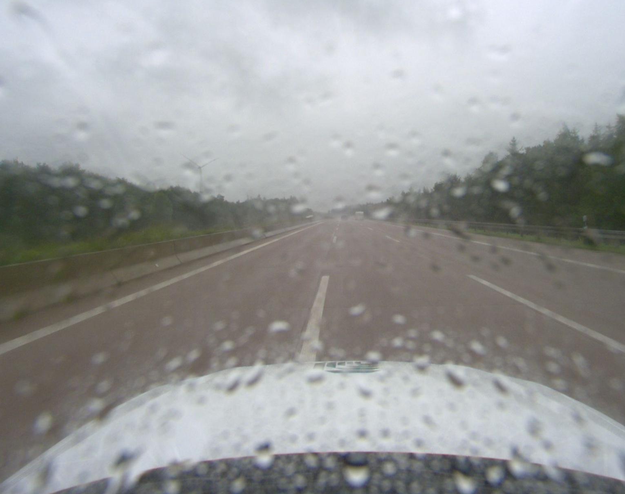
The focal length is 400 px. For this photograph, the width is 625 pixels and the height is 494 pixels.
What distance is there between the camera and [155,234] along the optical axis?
12536 millimetres

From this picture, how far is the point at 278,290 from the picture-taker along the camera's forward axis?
813 centimetres

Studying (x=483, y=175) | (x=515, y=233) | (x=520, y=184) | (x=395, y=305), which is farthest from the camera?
(x=483, y=175)

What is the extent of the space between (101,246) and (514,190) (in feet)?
183

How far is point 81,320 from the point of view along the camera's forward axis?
634 centimetres

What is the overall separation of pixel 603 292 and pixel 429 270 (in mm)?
3912

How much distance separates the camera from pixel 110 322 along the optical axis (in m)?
6.06

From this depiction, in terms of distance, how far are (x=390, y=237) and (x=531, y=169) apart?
1551 inches

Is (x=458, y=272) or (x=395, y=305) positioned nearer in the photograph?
(x=395, y=305)

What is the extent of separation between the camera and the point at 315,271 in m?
10.7

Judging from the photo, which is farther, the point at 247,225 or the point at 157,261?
the point at 247,225

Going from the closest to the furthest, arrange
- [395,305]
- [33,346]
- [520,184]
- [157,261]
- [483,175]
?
[33,346] < [395,305] < [157,261] < [520,184] < [483,175]

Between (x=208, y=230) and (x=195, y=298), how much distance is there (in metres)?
9.20

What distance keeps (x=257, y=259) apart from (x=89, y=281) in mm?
6055

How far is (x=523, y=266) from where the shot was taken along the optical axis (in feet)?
35.0

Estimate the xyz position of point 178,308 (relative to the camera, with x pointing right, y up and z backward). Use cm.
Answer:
(-222, -98, -694)

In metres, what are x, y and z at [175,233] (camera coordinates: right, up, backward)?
(-4.52, 0.48, -13.64)

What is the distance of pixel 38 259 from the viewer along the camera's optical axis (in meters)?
7.43

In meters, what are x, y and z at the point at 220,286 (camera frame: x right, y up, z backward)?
(-1.96, -0.81, -8.87)

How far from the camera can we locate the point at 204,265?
40.1ft

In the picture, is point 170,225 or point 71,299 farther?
point 170,225

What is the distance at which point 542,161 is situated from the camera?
4757 centimetres

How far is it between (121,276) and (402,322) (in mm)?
6864
